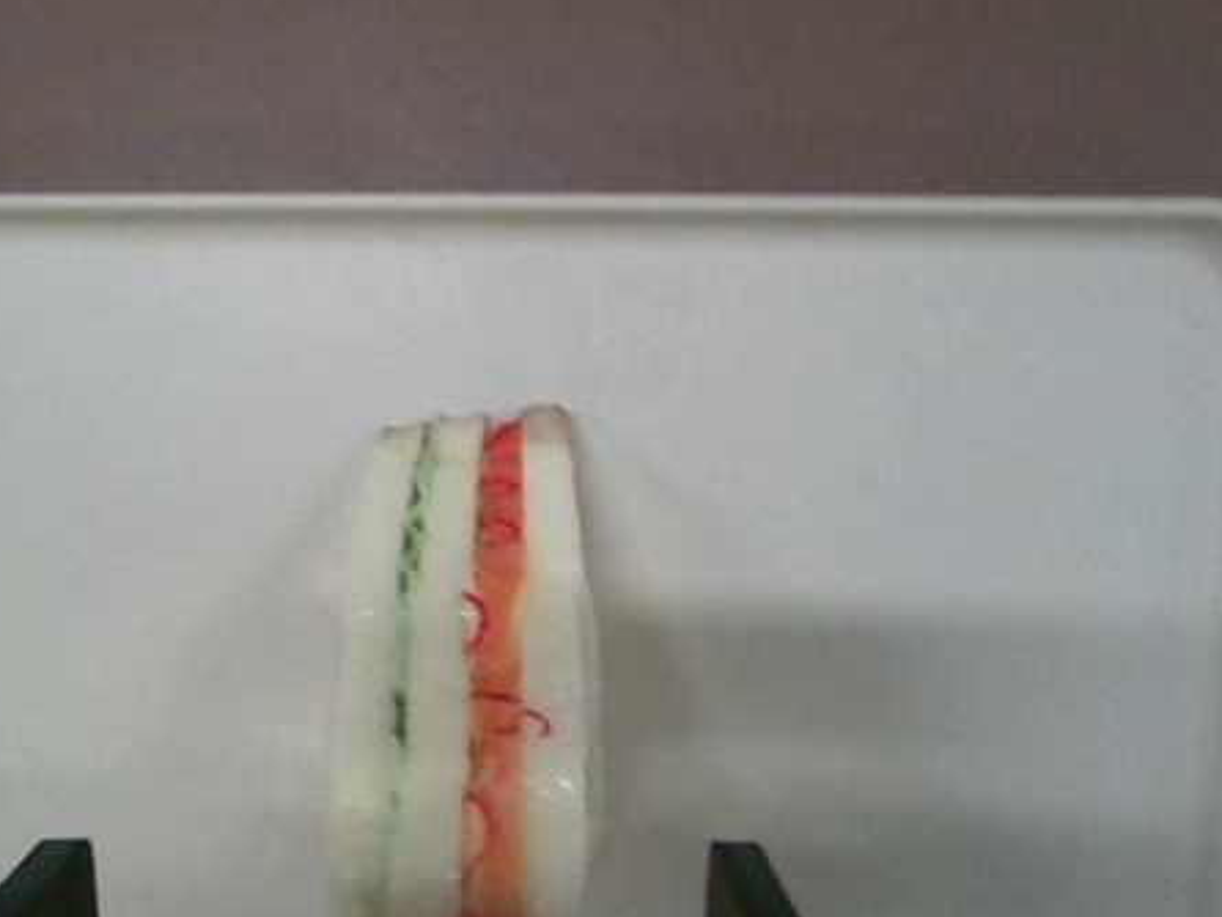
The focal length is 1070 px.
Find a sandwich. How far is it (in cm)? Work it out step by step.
Pixel: (462, 728)
Edges: (330, 774), (596, 792)
Size in pixels = √((596 − 330)² + (792 − 774)²) = 267 px
Physical size ≈ 4.7 cm
Depth = focal length × physical size ÷ size in pixels = 1070 × 4.7 ÷ 267 = 18.8 cm
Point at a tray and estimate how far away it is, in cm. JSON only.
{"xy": [926, 506], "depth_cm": 25.5}
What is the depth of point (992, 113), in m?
0.246
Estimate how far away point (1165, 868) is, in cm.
25.9
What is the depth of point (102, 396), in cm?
26.8
